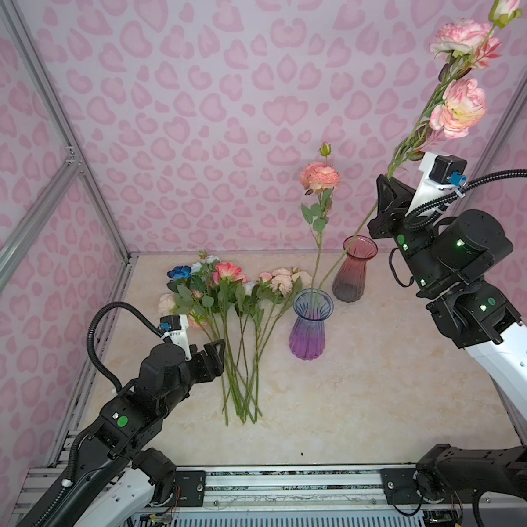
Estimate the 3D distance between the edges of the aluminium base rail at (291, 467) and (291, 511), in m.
0.085
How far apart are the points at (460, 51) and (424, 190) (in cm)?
16.7
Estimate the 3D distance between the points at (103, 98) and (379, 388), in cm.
106.7
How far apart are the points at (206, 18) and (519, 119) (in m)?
0.827
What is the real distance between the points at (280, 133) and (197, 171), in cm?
28.0
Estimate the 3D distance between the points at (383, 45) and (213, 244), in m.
0.795
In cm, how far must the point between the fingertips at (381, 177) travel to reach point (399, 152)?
5.2
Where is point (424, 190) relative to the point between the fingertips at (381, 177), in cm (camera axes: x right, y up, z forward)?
2.6, -4.8, -9.3
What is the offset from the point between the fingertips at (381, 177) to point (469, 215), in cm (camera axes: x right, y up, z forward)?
5.2, -9.4, -15.1
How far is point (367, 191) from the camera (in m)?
0.552
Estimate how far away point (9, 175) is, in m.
0.733
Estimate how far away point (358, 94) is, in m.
0.861
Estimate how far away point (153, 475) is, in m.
0.637
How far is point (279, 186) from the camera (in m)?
1.063
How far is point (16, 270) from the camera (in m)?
0.700
